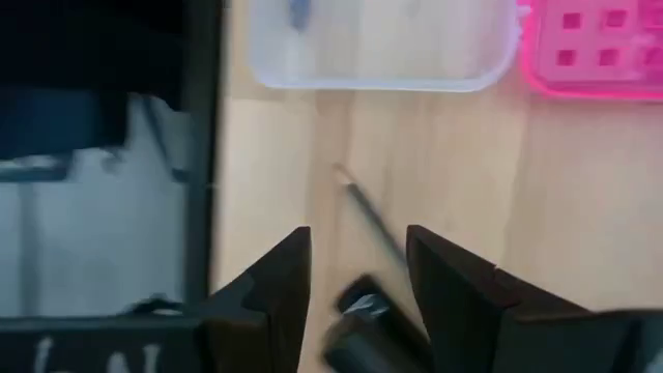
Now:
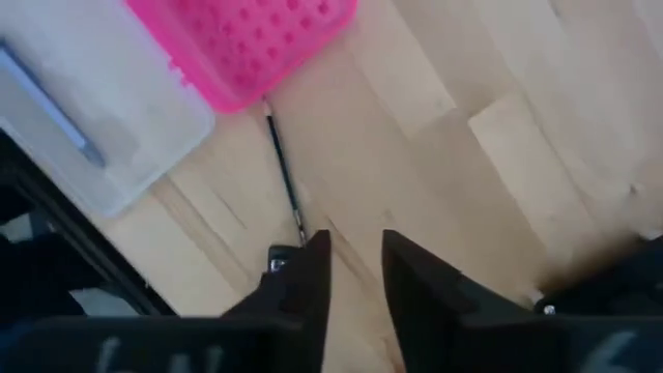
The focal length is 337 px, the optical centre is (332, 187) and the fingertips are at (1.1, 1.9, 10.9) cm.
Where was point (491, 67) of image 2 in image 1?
out of view
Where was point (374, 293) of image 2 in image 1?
out of view
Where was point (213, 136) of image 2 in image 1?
[455, 99]
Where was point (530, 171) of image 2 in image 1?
out of view
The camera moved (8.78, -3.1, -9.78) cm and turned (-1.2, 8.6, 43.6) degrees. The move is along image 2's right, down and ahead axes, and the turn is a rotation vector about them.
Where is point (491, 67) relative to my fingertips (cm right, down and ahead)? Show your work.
In image 1: out of view, so can't triangulate
Depth: about 25.7 cm
Right of the camera: about 12.3 cm
Down from the camera: about -9.3 cm
From the fingertips = (right, down, depth) - fingertips = (12.3, -9.3, 25.7) - (1.1, 1.9, 10.9) = (11.2, -11.2, 14.8) cm
Is that point where the fingertips would close? no
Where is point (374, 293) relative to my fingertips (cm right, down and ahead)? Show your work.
In image 1: out of view, so can't triangulate
Depth: about 31.8 cm
Right of the camera = (x - centre x) * depth / focal length = (374 - 332) * 31.8 / 337 = 4.0 cm
Down from the camera = (y - centre y) * depth / focal length = (293 - 187) * 31.8 / 337 = 10.0 cm
From the fingertips = (right, down, depth) - fingertips = (4.0, 10.0, 31.8) - (1.1, 1.9, 10.9) = (2.9, 8.1, 20.9) cm
Is that point where the fingertips would close? no
